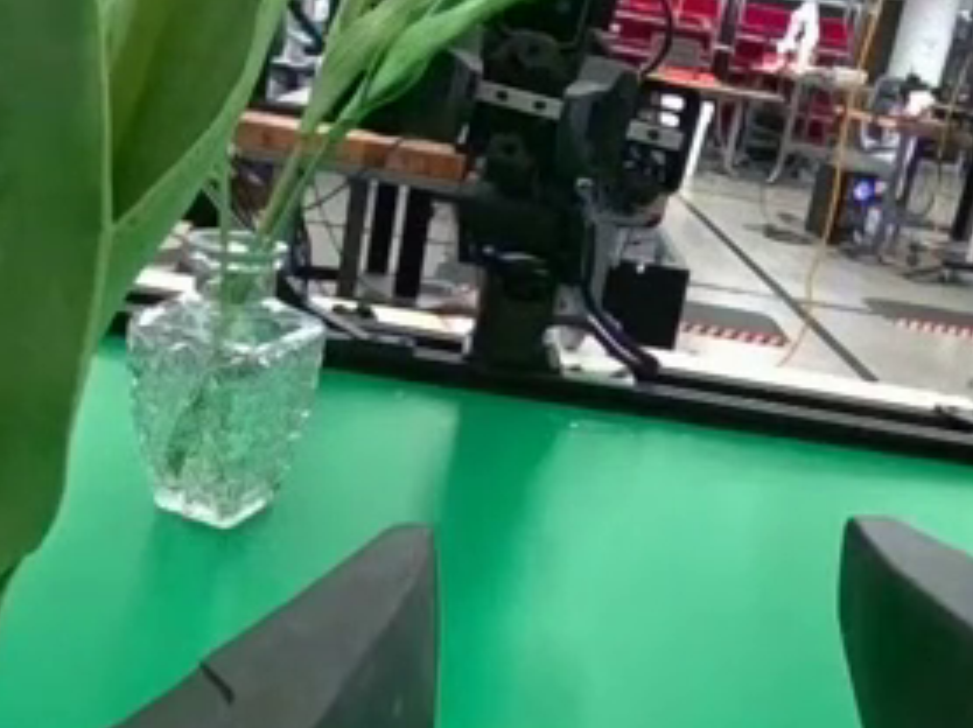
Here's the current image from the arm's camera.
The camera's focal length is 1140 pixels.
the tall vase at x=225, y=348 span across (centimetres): 9
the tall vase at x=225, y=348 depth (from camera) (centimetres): 51
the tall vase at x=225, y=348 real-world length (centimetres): 14
